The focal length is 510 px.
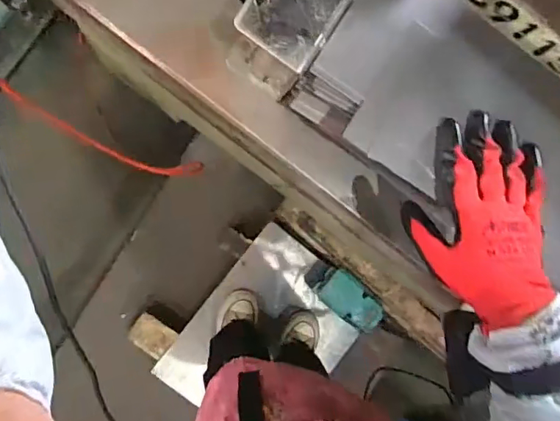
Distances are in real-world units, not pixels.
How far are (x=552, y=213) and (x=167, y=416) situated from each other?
3.708ft

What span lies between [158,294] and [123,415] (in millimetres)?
315

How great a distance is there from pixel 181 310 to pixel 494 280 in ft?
3.614

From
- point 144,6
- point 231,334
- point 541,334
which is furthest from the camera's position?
point 231,334

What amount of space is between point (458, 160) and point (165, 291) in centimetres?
109.8

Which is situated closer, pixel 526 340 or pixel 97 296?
pixel 526 340

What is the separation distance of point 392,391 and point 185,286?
28.86 inches

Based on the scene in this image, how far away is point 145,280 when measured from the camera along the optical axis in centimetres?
138.2

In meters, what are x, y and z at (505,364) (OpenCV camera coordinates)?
(0.169, 0.115, 0.381)

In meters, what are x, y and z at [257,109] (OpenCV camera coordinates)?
(-0.024, -0.108, 0.546)

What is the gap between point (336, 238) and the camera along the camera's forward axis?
1352 millimetres

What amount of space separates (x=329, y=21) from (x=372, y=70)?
0.054m

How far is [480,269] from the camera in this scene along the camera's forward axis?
39.9 centimetres

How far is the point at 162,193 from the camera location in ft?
4.472

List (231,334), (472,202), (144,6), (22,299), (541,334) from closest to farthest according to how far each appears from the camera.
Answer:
(22,299)
(541,334)
(472,202)
(144,6)
(231,334)

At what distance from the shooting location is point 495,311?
39.3 centimetres

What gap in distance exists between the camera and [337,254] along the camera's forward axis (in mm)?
1356

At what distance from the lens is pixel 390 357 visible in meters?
1.484

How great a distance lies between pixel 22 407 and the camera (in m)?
0.277

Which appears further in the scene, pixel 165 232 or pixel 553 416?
pixel 165 232

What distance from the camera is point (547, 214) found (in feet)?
1.606

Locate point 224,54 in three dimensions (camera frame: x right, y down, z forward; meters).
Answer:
(-0.058, -0.163, 0.536)

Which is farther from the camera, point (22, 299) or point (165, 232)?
point (165, 232)
